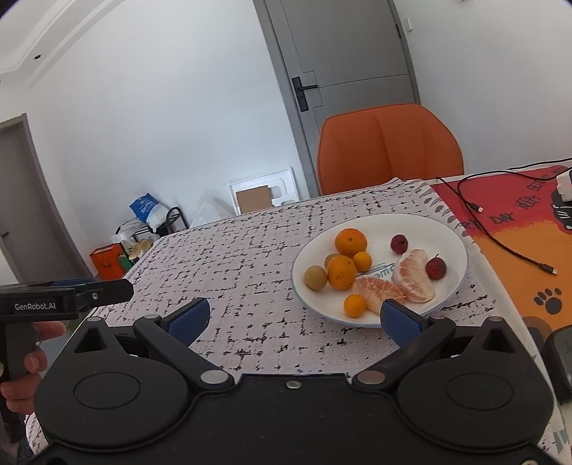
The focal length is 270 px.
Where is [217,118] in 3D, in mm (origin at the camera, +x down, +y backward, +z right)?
(-808, -1655, -524)

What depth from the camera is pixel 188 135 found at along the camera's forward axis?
5.639ft

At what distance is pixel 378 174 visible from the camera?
80.2 centimetres

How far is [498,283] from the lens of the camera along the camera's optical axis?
22.5 cm

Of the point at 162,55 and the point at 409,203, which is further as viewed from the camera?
the point at 162,55

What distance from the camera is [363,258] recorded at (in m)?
0.319

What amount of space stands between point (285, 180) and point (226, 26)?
118.4cm

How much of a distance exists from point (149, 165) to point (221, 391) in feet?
7.195

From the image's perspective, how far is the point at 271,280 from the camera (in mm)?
373

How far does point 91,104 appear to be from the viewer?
1.577m

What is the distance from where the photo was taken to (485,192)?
0.427m

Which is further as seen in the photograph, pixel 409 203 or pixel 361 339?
pixel 409 203

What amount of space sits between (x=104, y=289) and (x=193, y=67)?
6.102 feet

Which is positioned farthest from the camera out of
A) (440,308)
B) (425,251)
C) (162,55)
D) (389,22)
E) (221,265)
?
(162,55)

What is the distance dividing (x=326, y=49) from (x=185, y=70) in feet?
3.174

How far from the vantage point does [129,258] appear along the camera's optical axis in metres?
2.004

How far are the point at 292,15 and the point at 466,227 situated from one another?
1694 millimetres

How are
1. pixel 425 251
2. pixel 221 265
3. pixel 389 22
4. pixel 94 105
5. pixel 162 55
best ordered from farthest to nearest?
pixel 94 105 → pixel 162 55 → pixel 389 22 → pixel 221 265 → pixel 425 251

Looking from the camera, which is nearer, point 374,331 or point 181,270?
point 374,331

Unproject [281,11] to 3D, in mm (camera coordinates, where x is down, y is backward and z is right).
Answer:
(-1444, -1261, -76)

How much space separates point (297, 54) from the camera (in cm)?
141.0

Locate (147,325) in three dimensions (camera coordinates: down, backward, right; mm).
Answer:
(30, -77, -49)

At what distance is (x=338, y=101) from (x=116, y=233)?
2.022 meters
